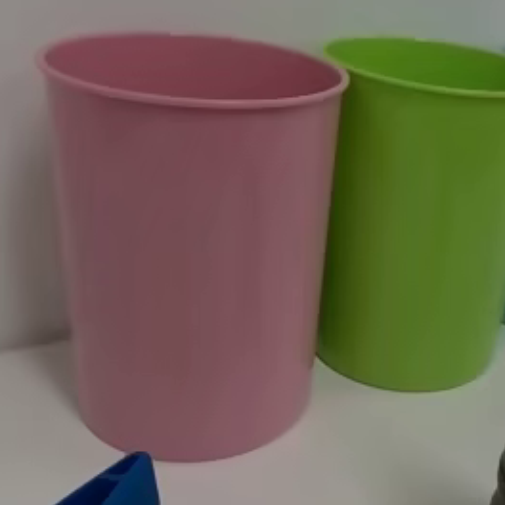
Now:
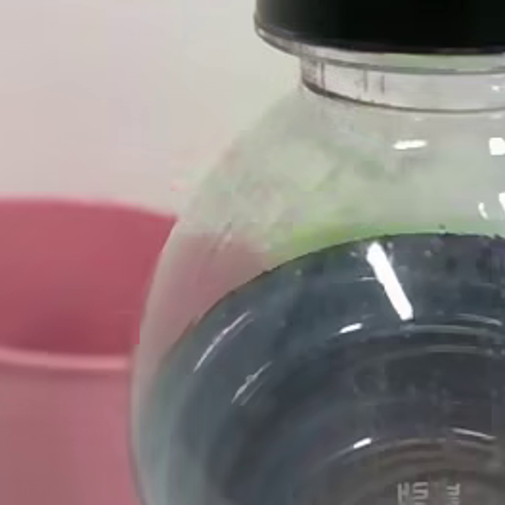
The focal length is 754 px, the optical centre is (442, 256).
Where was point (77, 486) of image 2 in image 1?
[233, 201]
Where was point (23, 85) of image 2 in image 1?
out of view
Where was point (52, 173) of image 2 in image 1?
[137, 15]
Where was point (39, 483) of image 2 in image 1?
[210, 199]
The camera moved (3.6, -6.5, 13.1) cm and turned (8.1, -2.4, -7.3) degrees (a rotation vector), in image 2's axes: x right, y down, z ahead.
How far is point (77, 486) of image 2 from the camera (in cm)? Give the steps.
In image 1: (233, 201)
Lens distortion: small
Without the rotation = (233, 201) rotated by (-8.1, 2.4, 7.3) degrees = (269, 284)
Shift in y = 284 − 486 = -202 px
Pixels from centre = 284 − 256 = 28 px
Depth = (focal length × move down − pixels from centre × move ahead) / shift = (754 × (-6.5) − 28 × 13.1) / (-202) = (-4901 − 366.8) / (-202) = -5267.8 / (-202) = 26.1 cm
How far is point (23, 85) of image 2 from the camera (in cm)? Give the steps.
In image 1: out of view, so can't triangulate
Estimated depth ≈ 35.0 cm
